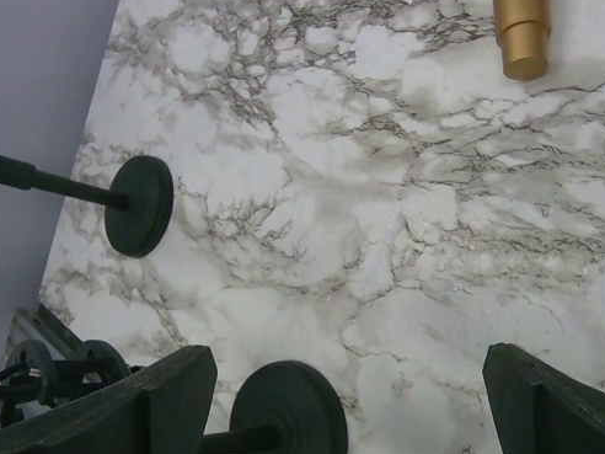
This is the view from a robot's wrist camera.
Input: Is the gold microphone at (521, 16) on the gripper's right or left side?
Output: Right.
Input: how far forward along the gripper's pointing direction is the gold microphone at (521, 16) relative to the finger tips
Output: 20.8 cm.
